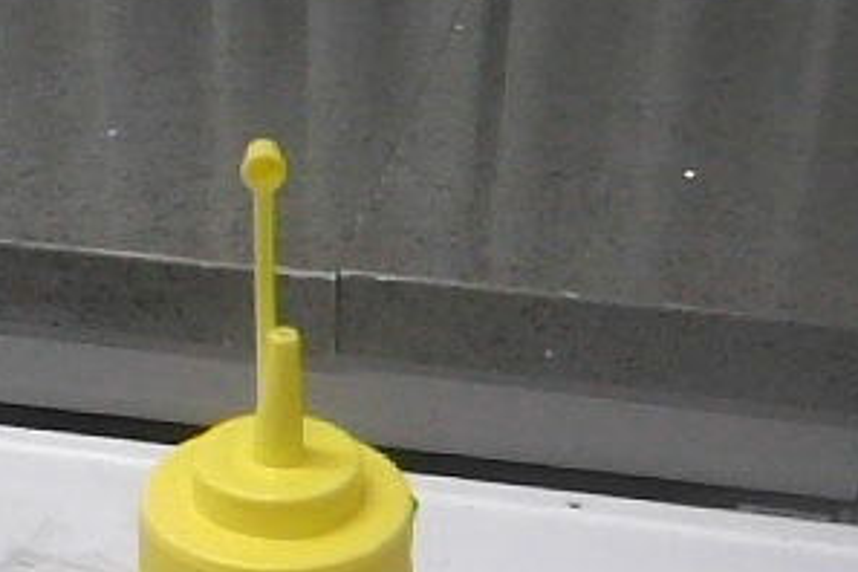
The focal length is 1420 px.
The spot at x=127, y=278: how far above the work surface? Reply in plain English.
Its height is 8.2 cm.
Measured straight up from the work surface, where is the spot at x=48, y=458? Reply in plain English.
It's 0.0 cm up.
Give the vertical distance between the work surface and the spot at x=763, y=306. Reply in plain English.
It's 9.3 cm up.
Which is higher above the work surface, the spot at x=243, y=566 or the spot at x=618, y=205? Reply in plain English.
It's the spot at x=243, y=566.
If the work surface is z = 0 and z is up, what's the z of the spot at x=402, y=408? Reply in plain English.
It's 2.9 cm up.
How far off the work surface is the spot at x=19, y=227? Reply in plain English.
Its height is 9.3 cm.
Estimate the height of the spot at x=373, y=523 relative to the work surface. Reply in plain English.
It's 16.2 cm up.
